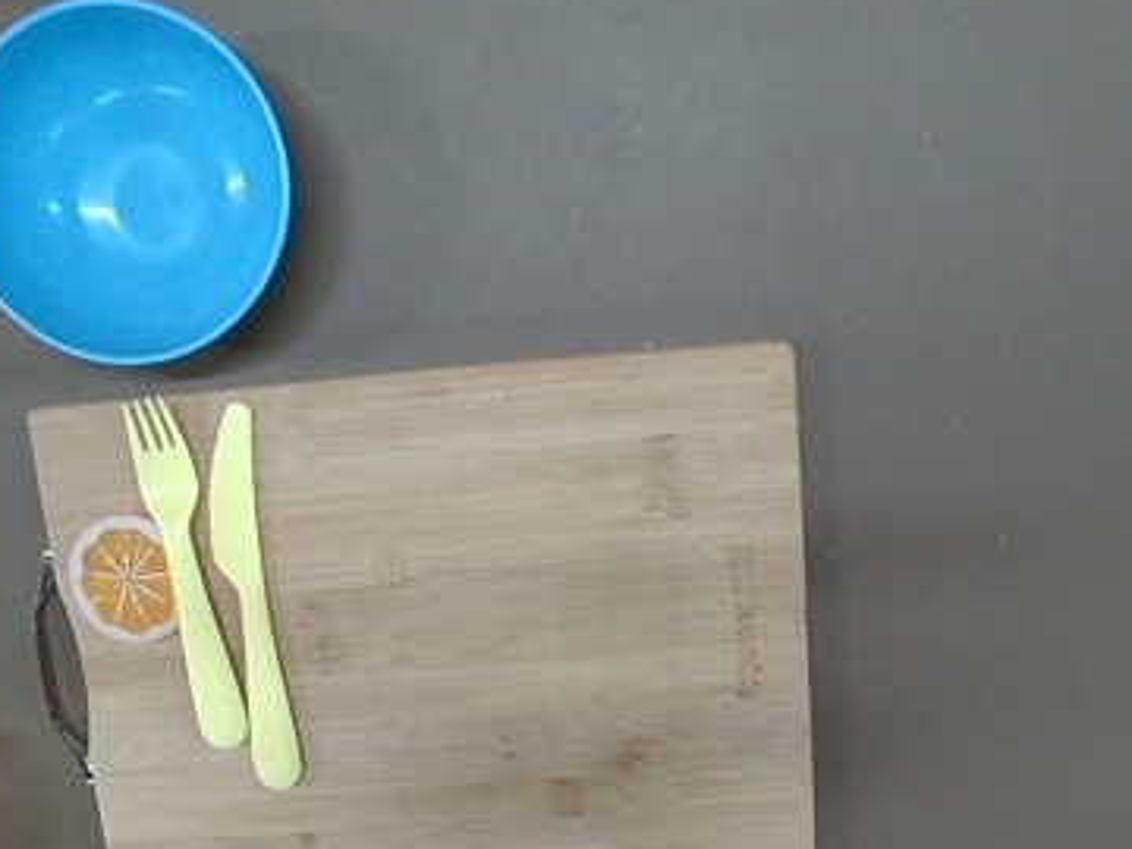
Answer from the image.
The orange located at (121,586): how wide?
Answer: 4.6 cm.
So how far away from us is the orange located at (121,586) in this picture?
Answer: 54.1 cm.
